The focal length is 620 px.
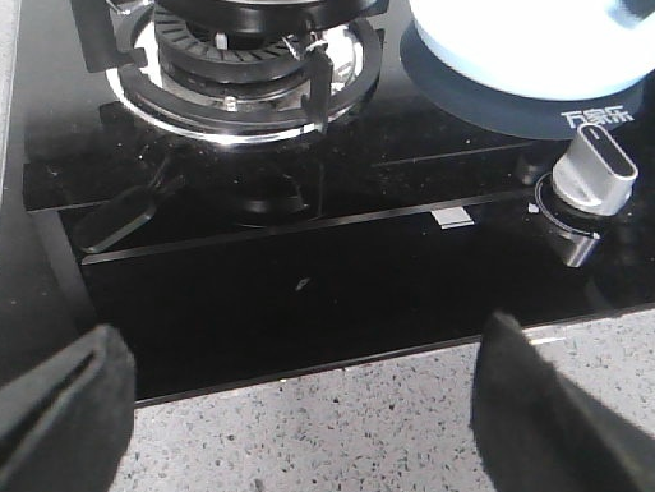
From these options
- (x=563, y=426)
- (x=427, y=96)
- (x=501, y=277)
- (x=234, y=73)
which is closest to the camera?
(x=563, y=426)

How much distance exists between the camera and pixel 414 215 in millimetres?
347

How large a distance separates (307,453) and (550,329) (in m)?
0.133

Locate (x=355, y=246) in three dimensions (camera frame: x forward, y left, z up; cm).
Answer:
(33.0, -1.5, 0.0)

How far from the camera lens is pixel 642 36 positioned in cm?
45.0

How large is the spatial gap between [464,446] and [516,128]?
0.216 meters

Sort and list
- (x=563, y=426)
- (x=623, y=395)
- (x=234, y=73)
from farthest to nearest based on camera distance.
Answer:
1. (x=234, y=73)
2. (x=623, y=395)
3. (x=563, y=426)

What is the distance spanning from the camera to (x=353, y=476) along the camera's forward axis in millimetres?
255

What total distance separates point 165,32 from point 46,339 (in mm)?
204

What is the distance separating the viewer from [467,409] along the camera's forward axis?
276 millimetres

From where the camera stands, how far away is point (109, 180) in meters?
0.350

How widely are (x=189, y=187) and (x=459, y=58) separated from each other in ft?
0.654

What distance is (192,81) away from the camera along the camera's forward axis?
0.385 metres

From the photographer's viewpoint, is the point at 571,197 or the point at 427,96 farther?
the point at 427,96

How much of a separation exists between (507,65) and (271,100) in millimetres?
159

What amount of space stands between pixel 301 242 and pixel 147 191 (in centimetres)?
9.3

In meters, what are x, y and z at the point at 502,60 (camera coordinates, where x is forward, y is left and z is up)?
(0.423, -0.118, 0.125)

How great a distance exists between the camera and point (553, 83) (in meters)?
0.404

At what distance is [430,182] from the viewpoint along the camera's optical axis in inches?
14.35

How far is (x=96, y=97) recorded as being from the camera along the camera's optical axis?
397 mm

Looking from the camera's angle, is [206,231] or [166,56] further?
[166,56]

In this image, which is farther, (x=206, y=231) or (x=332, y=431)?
(x=206, y=231)

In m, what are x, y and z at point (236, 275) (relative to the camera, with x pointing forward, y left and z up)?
(0.313, 0.045, -0.015)
